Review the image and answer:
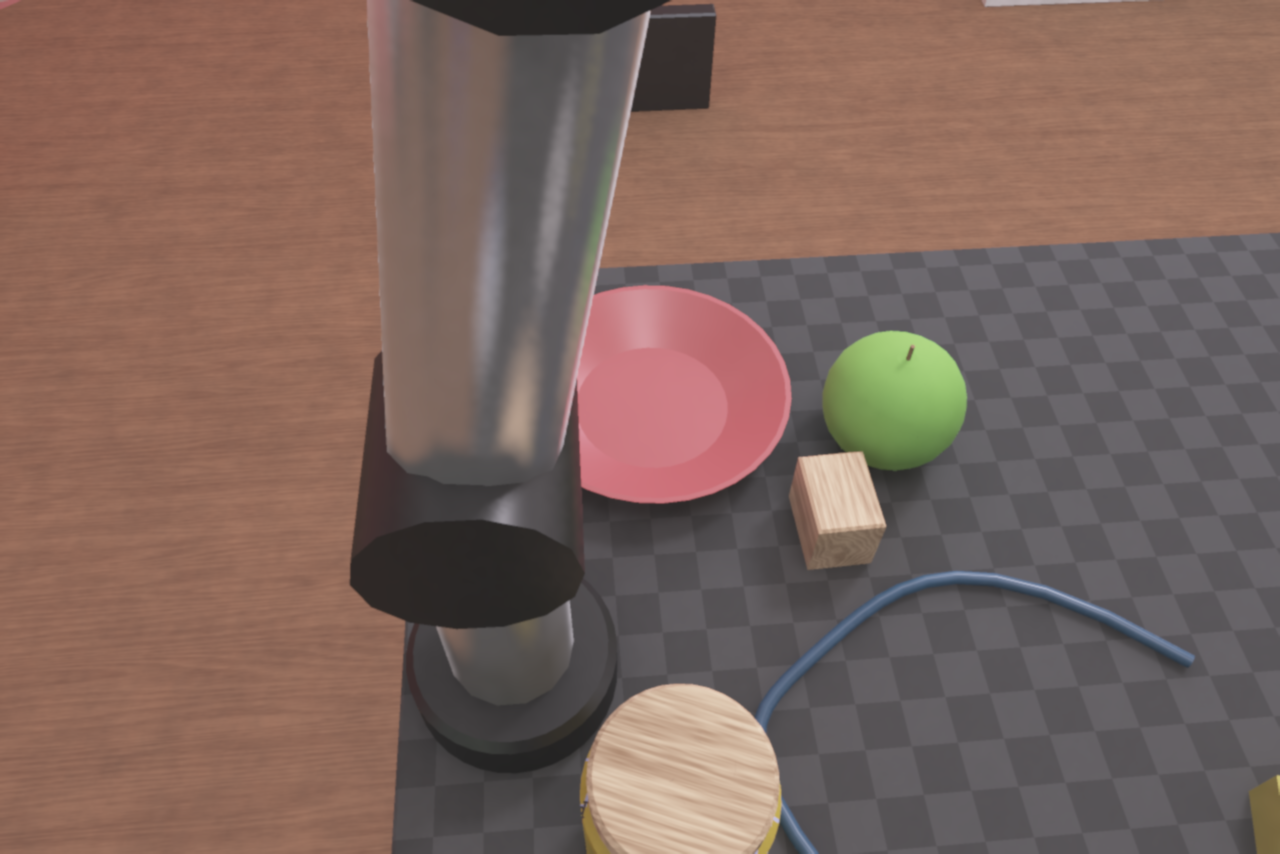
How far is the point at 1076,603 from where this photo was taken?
498 millimetres

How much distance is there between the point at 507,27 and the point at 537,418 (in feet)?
0.43

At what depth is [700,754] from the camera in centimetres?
34.7

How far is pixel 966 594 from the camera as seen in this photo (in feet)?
1.67

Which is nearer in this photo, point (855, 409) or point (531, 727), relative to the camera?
point (531, 727)

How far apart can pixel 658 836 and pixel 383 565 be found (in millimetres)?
131

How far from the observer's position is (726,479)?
0.52 meters

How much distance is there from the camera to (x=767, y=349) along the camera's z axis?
0.58 m

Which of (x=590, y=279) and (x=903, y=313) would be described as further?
(x=903, y=313)

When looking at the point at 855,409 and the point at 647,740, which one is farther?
the point at 855,409

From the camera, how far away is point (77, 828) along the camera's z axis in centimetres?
127.5

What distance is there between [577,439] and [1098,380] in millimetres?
392

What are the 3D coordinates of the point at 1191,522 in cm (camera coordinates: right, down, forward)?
(30.1, 5.2, 53.5)

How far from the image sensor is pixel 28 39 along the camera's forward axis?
2319 mm

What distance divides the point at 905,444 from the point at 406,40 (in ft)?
1.25

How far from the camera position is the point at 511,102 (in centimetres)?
18.6

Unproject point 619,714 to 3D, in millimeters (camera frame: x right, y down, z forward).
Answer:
(-7, 104, 355)

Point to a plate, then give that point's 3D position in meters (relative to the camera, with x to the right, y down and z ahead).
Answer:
[675,395], at (0.021, -0.019, 0.578)
